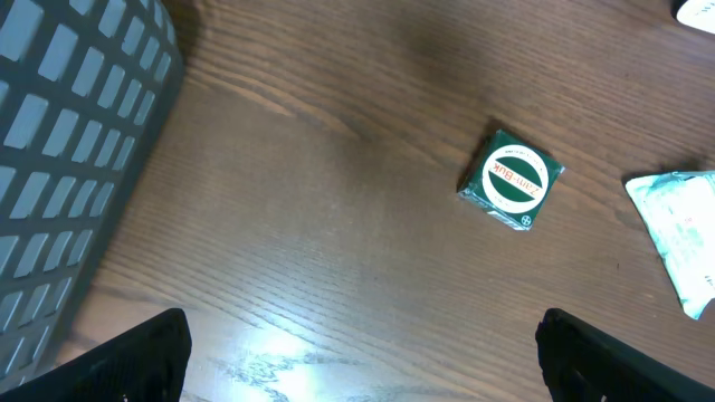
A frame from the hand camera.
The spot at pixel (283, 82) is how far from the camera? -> The spot at pixel (283, 82) lies at roughly 0.325 m from the camera.
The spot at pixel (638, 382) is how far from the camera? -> The spot at pixel (638, 382) lies at roughly 0.061 m from the camera.
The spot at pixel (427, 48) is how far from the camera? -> The spot at pixel (427, 48) lies at roughly 0.332 m from the camera.
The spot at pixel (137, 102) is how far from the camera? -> The spot at pixel (137, 102) lies at roughly 0.254 m from the camera.
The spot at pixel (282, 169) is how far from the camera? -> The spot at pixel (282, 169) lies at roughly 0.319 m from the camera.
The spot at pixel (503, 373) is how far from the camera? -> The spot at pixel (503, 373) lies at roughly 0.311 m from the camera.
